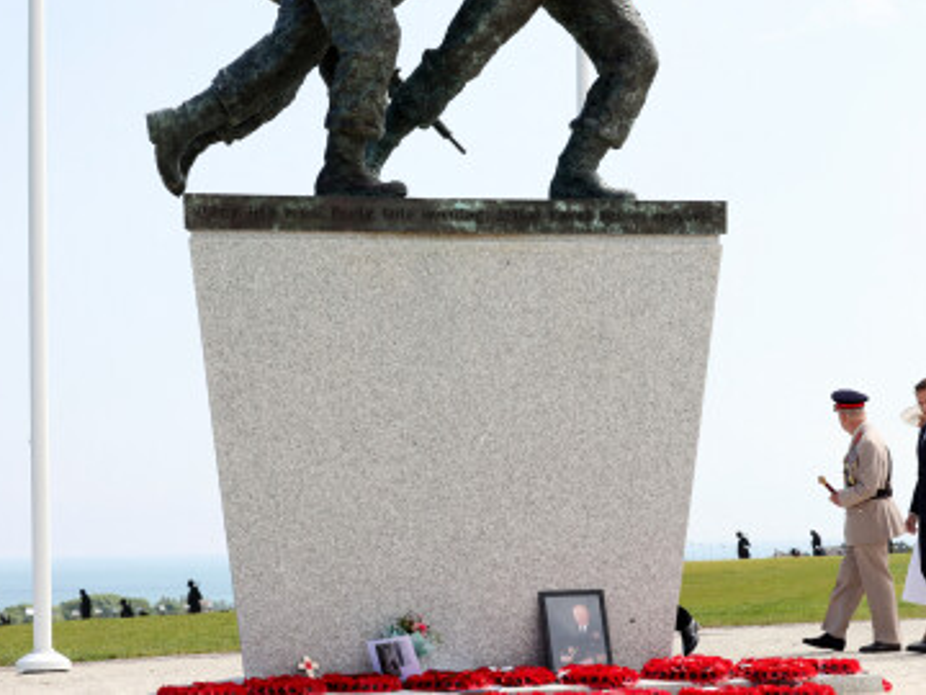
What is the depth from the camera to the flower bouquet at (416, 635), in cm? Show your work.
Opposite edges: (395, 619), (436, 649)
True size across the line of sight ≈ 24.8 cm
Size in the image = √((436 - 395)² + (649 - 619)²) = 51 px
Focal length ≈ 1960 px
Depth = focal length · true size / size in the image = 1960 · 24.8 / 51 = 953.1 cm
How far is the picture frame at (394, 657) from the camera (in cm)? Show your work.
Opposite edges: (369, 657), (418, 657)
True size across the line of sight ≈ 23.6 cm
Size in the image = 418 - 369 = 49 px
Depth = focal length · true size / size in the image = 1960 · 23.6 / 49 = 944.0 cm
